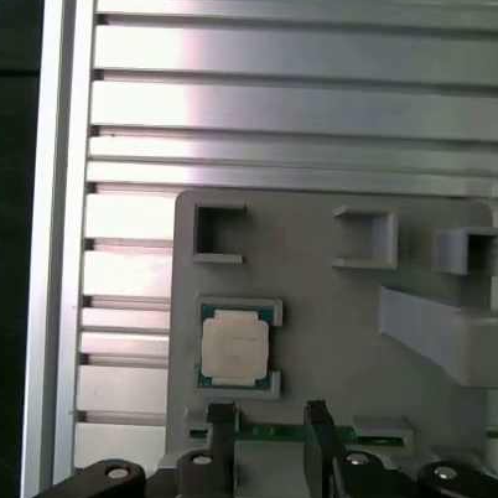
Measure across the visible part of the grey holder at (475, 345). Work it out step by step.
True span ≈ 2.7 cm
Edges: (445, 371), (459, 307)
Span in pixels = √((459 − 445)² + (371 − 307)²) = 66 px
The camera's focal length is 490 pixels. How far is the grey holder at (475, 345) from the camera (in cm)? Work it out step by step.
Distance from the camera = focal length × true span ÷ span in pixels = 490 × 2.7 ÷ 66 = 20.0 cm
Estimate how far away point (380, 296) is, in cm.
33.1
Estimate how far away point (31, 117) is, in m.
1.209
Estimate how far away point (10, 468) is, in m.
1.167
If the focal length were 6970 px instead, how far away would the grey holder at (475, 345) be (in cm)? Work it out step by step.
Distance from the camera = focal length × true span ÷ span in pixels = 6970 × 2.7 ÷ 66 = 285.1 cm
